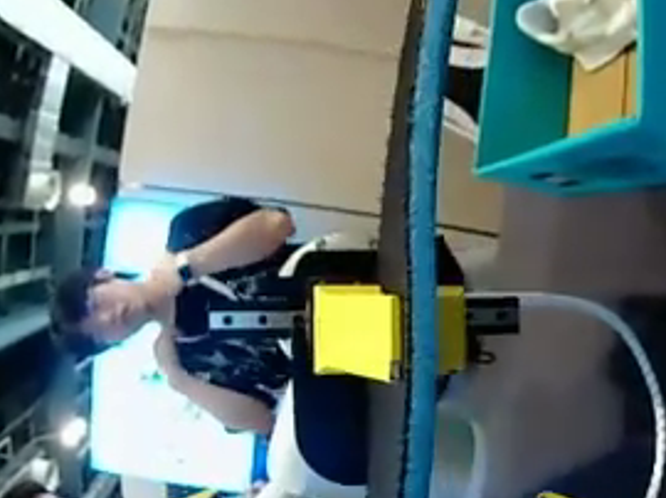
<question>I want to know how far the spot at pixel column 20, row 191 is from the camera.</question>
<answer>5.16 m from the camera.</answer>
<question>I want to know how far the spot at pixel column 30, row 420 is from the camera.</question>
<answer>5.51 m from the camera.</answer>
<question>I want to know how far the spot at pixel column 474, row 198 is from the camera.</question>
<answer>2.06 m from the camera.</answer>
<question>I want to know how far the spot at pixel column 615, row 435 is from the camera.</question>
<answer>0.48 m from the camera.</answer>
